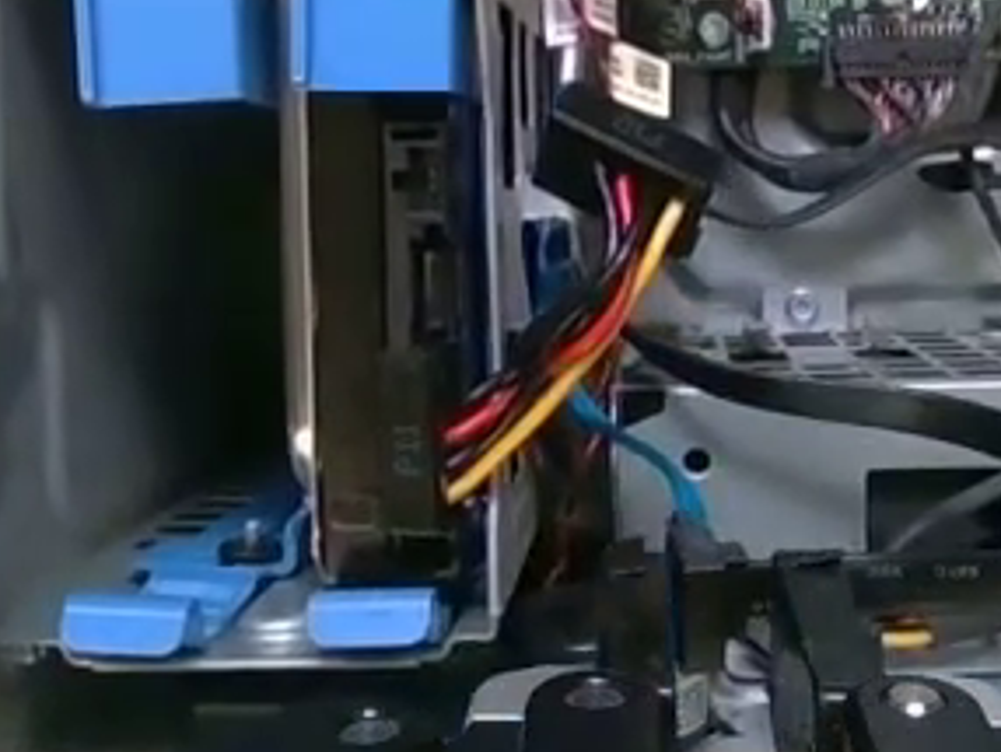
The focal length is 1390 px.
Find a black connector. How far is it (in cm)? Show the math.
Location: (589, 138)
Edge pixels: (544, 127), (704, 206)
Size in the image = √((704 - 544)² + (206 - 127)²) = 178 px
Real size ≈ 2.3 cm
Depth = focal length · real size / size in the image = 1390 · 2.3 / 178 = 18.0 cm
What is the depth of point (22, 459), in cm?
20.3
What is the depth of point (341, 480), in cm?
18.8
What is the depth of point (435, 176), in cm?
18.8
